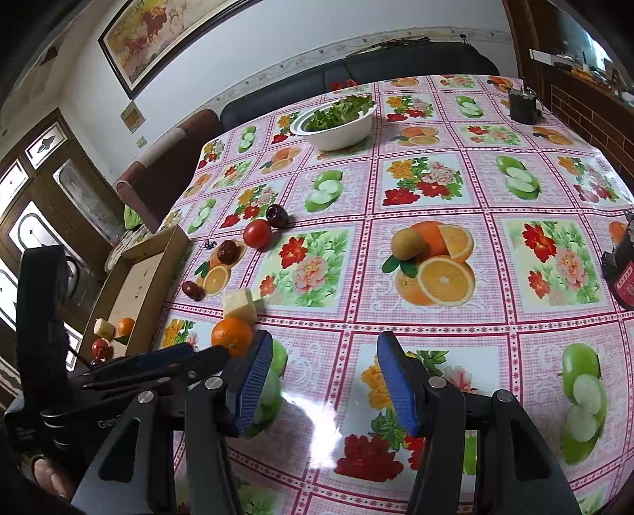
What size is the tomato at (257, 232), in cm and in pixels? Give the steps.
Real span: about 3.3 cm
Edge pixels: (257, 219), (257, 248)
Span in the image = 248 - 219 = 29 px
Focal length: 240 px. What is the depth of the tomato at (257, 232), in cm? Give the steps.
Distance from the camera = focal length * real span / span in the image = 240 * 3.3 / 29 = 27.3 cm
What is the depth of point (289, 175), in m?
0.357
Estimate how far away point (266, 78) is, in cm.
129.0
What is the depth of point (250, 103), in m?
1.285
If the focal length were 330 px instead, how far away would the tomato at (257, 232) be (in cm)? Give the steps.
Distance from the camera = focal length * real span / span in the image = 330 * 3.3 / 29 = 37.6 cm
